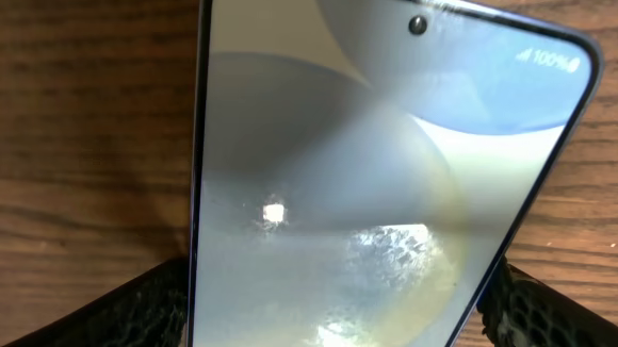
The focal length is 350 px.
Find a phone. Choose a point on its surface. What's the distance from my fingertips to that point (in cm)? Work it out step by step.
Where the fingertips would meet: at (338, 278), depth ≈ 9.5 cm
Phone: at (394, 96), depth ≈ 6.9 cm
Ahead = object depth - fingertip depth = 6.9 - 9.5 = -2.6 cm
Right of the fingertips ≈ 1.1 cm
Down from the fingertips ≈ -4.6 cm
Total distance = sqrt(ahead^2 + right^2 + down^2) = sqrt((-2.6)^2 + 1.1^2 + (-4.6)^2) = 5.4 cm
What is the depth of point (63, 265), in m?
0.094
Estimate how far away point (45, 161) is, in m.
0.079
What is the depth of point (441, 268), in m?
0.087
